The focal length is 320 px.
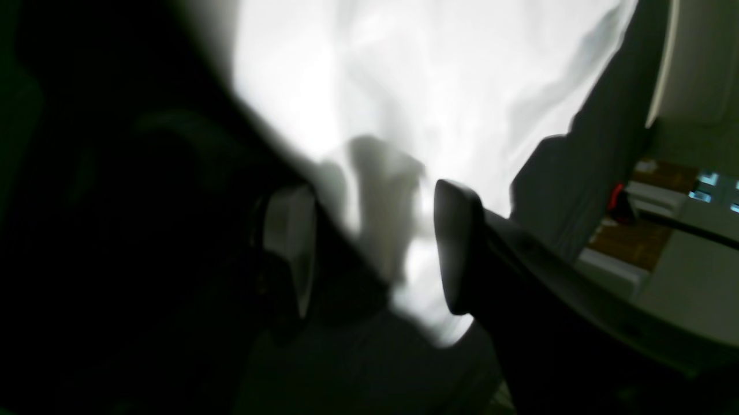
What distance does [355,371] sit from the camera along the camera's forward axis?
19.6cm

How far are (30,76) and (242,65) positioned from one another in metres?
0.043

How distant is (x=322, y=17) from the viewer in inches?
3.82

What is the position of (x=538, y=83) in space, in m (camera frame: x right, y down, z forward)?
(0.109, -0.080, 0.203)

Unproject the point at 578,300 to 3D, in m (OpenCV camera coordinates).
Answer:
(0.039, 0.017, 0.059)

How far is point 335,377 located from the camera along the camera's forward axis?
183 millimetres

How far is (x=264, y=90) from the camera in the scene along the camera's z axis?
8.4cm

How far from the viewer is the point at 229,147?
86 mm

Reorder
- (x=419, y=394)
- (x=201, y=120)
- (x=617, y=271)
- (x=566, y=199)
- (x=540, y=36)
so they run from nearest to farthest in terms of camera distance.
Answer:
(x=201, y=120), (x=540, y=36), (x=419, y=394), (x=566, y=199), (x=617, y=271)

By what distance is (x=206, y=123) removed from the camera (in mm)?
80

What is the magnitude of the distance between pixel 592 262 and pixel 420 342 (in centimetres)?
189.5

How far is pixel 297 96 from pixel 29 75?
0.056 m

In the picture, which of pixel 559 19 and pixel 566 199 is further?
pixel 566 199

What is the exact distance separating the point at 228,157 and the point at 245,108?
0.014 metres

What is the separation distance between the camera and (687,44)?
510mm

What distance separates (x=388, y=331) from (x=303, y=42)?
0.176 metres

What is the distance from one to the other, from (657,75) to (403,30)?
632mm

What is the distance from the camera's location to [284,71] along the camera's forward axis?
8.8 cm

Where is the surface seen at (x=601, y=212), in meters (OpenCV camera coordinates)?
(0.425, 0.008, 0.577)

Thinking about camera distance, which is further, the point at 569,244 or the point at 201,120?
the point at 569,244

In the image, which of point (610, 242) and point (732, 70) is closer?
point (732, 70)

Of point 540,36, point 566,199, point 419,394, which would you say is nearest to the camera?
point 540,36

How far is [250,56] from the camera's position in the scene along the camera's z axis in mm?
85
